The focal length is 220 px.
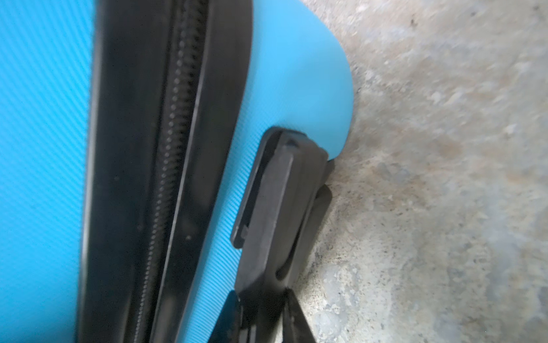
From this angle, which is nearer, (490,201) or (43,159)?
(43,159)

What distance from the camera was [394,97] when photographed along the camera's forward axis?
115 millimetres

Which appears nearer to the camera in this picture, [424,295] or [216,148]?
[216,148]

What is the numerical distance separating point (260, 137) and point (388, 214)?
79 mm

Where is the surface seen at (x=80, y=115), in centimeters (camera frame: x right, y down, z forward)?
(-4.8, -1.3, 5.0)

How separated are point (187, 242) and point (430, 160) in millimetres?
106

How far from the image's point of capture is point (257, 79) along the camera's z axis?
2.78 inches

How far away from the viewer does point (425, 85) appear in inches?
4.20

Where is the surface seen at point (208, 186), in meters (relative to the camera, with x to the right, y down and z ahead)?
(-0.021, 0.005, 0.069)

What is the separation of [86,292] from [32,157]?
0.127ft

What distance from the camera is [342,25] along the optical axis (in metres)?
0.138

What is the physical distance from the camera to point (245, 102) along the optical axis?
0.070 meters

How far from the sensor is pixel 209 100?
6.0 cm

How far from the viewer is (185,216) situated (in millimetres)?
68

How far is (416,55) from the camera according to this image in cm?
11.0

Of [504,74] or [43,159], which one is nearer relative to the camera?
[43,159]

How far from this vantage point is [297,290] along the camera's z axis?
0.155 m

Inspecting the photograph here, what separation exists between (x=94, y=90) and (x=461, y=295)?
14.1 centimetres

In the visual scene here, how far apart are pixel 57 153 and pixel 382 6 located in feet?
0.495

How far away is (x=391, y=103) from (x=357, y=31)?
46mm

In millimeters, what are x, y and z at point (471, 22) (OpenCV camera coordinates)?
(77, -55, 97)
